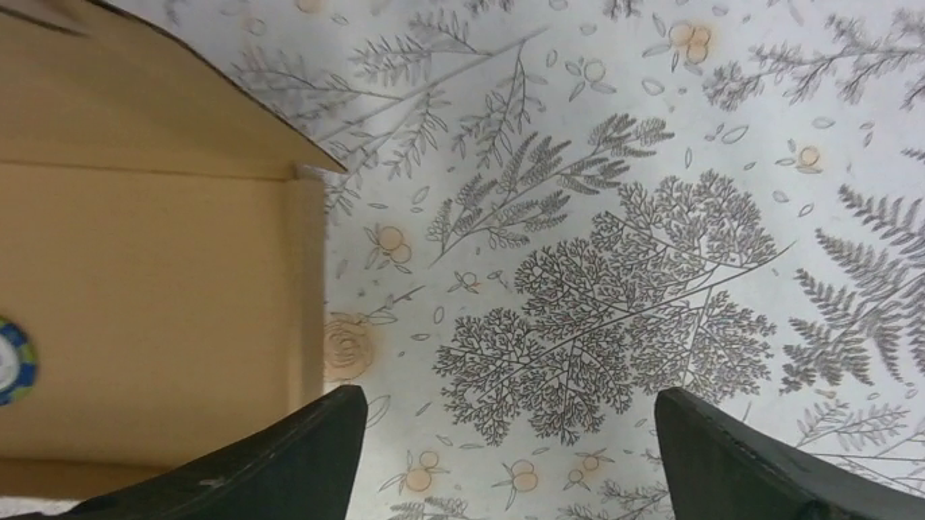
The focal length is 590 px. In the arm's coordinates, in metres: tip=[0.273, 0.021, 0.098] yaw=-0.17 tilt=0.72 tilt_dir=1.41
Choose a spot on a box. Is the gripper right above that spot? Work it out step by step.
Box: pixel (131, 189)
Spot straight below the gripper: (513, 335)
Offset right in the picture ≈ -0.158 m
Offset up in the picture ≈ 0.062 m
Picture right, in the arm's axes = (cos(yaw), sin(yaw)) = (cos(-0.17), sin(-0.17)) = (0.986, -0.169)
Picture up, in the arm's axes = (-sin(yaw), cos(yaw)) = (0.169, 0.986)
Move = offset right × picture right + offset up × picture up = -0.158 × (0.986, -0.169) + 0.062 × (0.169, 0.986) = (-0.145, 0.088) m
Target = tip + move = (0.273, 0.021) + (-0.145, 0.088) = (0.128, 0.109) m
Length of the move = √((-0.145)² + 0.088²) = 0.170 m
Lined up (within 0.02 m)? 0.170 ≥ 0.02, so no
